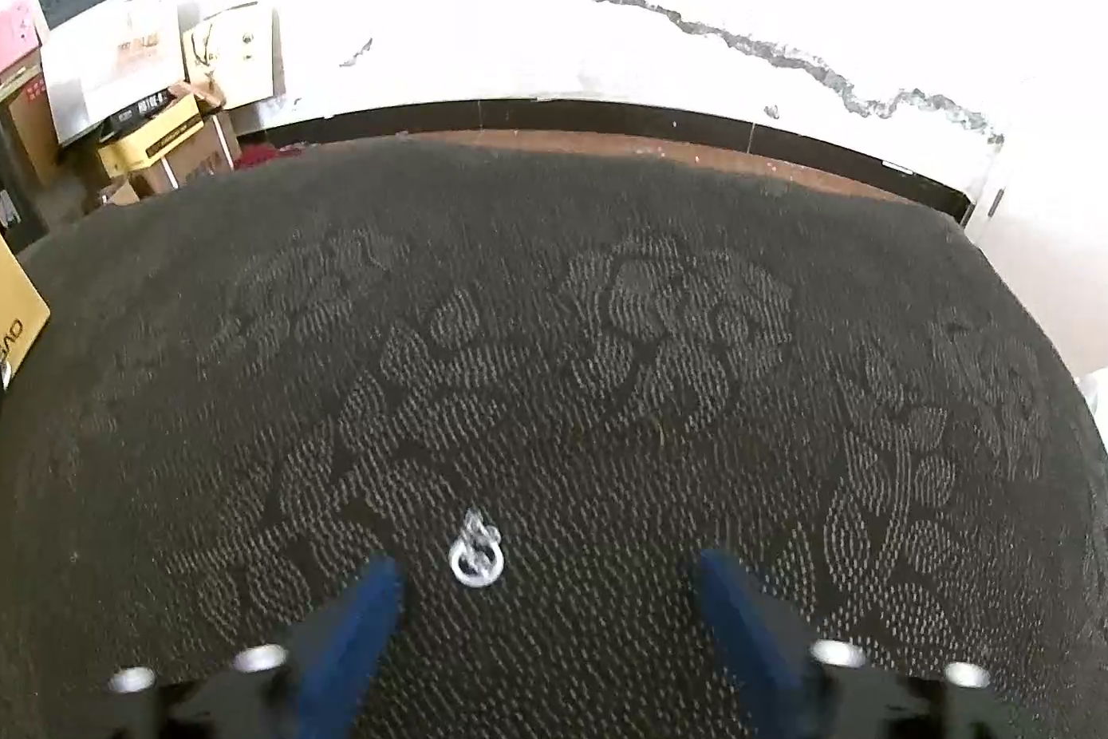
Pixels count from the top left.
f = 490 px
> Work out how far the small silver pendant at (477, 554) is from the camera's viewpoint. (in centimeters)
Somewhere near 12.3cm.
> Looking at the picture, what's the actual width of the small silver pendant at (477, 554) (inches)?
About 0.6in, judging by the image.
